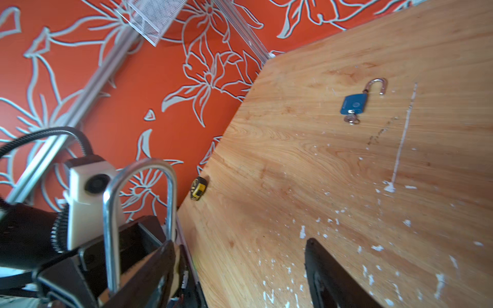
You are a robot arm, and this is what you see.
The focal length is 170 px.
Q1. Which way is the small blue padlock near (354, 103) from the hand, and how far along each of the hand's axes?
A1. Right by 21.7 centimeters, up by 1.2 centimeters and forward by 26.1 centimeters.

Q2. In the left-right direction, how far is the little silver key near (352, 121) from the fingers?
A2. Right by 21.1 centimeters.

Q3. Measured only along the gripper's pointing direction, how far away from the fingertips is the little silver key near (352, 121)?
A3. Around 24.3 centimeters.

